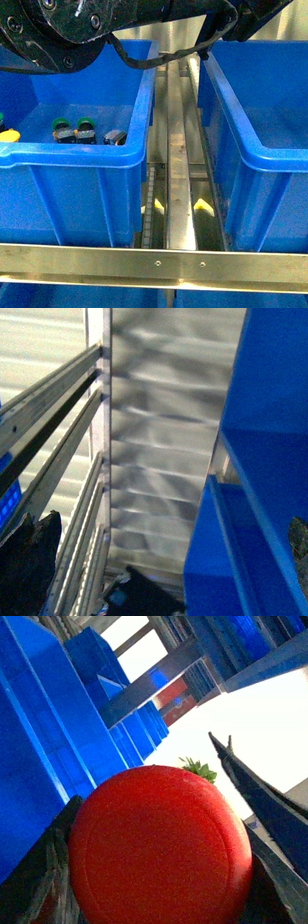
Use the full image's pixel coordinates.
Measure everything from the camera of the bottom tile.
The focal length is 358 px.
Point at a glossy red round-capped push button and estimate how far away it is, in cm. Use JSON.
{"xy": [159, 854], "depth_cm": 7.2}
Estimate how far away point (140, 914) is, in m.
0.07
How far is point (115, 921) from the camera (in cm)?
7.0
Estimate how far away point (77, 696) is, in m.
0.87
